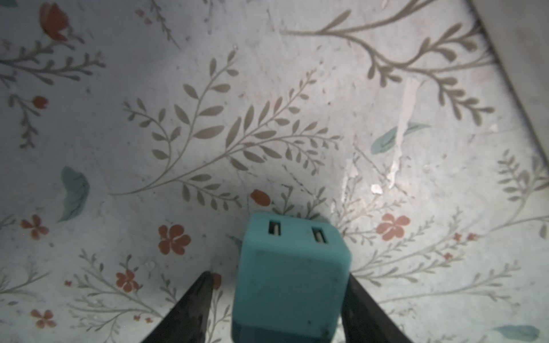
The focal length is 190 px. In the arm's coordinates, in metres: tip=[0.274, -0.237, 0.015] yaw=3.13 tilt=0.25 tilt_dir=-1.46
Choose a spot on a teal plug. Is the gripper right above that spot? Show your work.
Teal plug: at (289, 285)
Going straight down, the gripper lands at: (273, 282)
Error right in the image ~ 0.007 m
Error up in the image ~ 0.018 m
Image right, in the arm's axes = (cos(yaw), sin(yaw)) = (cos(3.13), sin(3.13)) = (-1.000, 0.012)
Image up, in the arm's axes = (-sin(yaw), cos(yaw)) = (-0.012, -1.000)
Move = error right * image right + error up * image up = 0.007 * (-1.000, 0.012) + 0.018 * (-0.012, -1.000) = (-0.007, -0.018) m
New position = tip + move = (0.274, -0.237) + (-0.007, -0.018) = (0.267, -0.255) m
Distance to move = sqrt((-0.007)**2 + (-0.018)**2) = 0.019 m
Lined up (within 0.02 m)? 0.019 < 0.02, so yes
